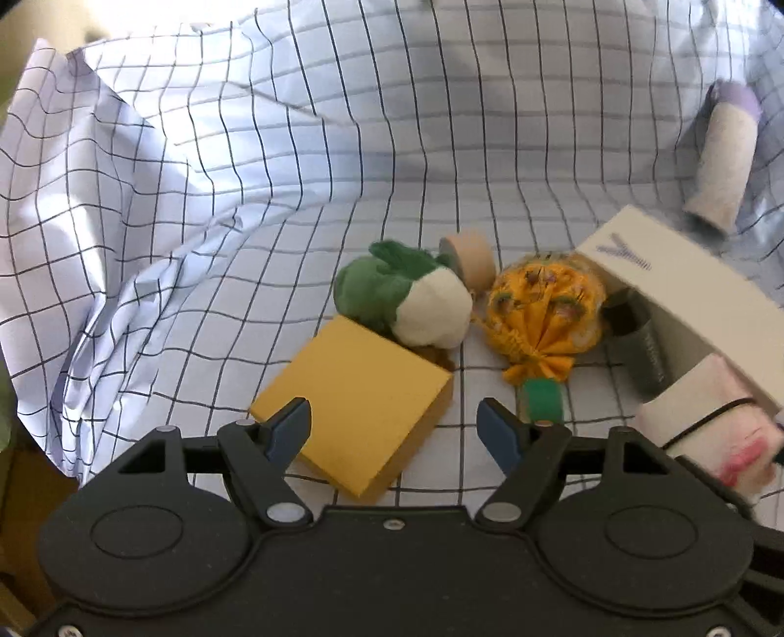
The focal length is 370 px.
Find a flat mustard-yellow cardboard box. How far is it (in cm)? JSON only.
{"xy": [358, 387], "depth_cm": 19.2}
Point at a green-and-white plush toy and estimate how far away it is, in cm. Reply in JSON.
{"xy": [407, 299], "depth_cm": 20.7}
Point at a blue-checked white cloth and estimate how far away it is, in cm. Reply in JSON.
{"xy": [206, 206], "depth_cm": 35.3}
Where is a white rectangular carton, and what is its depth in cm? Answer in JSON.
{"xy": [686, 294], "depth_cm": 17.5}
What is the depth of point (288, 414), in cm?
11.2
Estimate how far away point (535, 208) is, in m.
0.33
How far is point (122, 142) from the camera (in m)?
0.27
